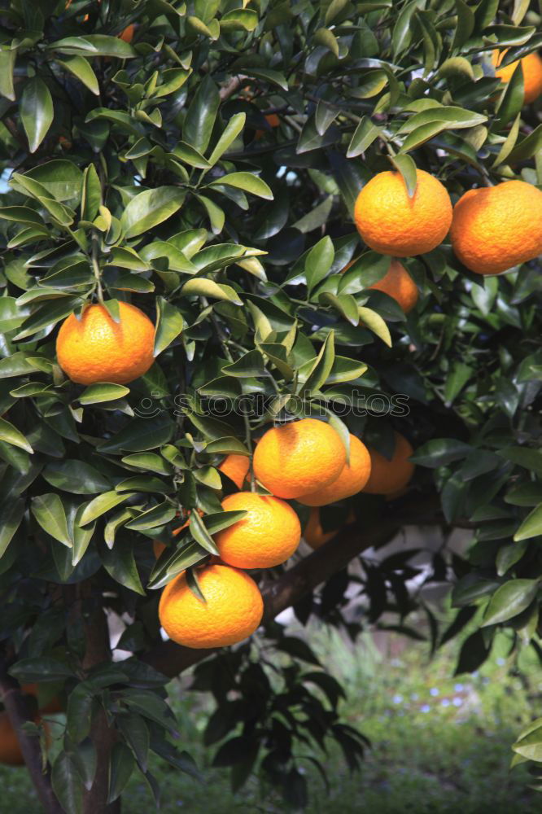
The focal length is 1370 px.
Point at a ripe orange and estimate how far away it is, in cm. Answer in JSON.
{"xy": [214, 613], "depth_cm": 91.4}
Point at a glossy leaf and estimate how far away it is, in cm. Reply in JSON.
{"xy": [36, 111], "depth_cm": 91.5}
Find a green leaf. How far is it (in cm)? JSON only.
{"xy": [94, 46], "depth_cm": 91.5}
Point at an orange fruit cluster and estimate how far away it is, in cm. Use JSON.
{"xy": [260, 529], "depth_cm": 91.2}
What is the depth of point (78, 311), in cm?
88.5
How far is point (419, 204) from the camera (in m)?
0.907
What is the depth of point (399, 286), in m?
1.036
